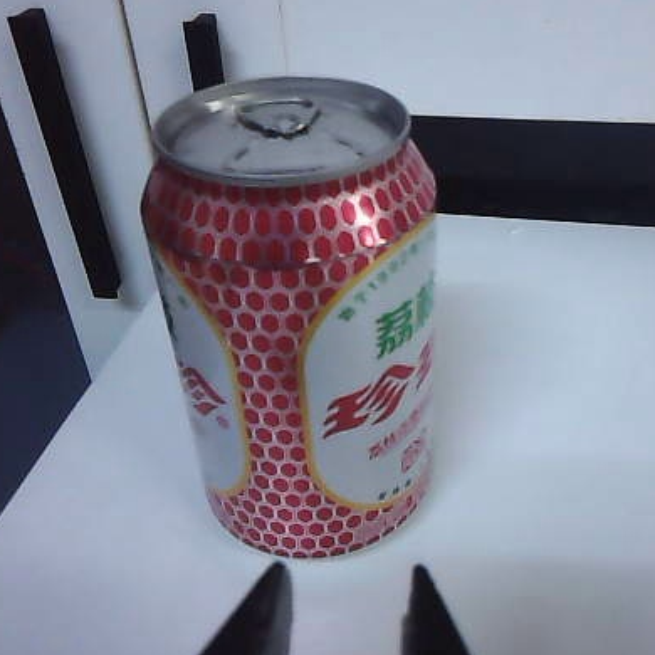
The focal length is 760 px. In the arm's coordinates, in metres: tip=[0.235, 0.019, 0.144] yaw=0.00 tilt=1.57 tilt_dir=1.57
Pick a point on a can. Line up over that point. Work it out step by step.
Can: pixel (298, 321)
Going straight down, the gripper lands: below the image
Gap right in the image ≈ -0.016 m
Gap up in the image ≈ 0.066 m
Image right, in the arm's axes = (cos(yaw), sin(yaw)) = (cos(0.00), sin(0.00)) = (1.000, 0.000)
Image up, in the arm's axes = (-sin(yaw), cos(yaw)) = (0.000, 1.000)
Move = gap right × image right + gap up × image up = -0.016 × (1.000, 0.000) + 0.066 × (0.000, 1.000) = (-0.016, 0.066) m
Goal = tip + move = (0.235, 0.019) + (-0.016, 0.066) = (0.219, 0.085) m
Distance to move = √((-0.016)² + 0.066²) = 0.068 m
Lined up already (within 0.02 m)? 0.068 ≥ 0.02, so no
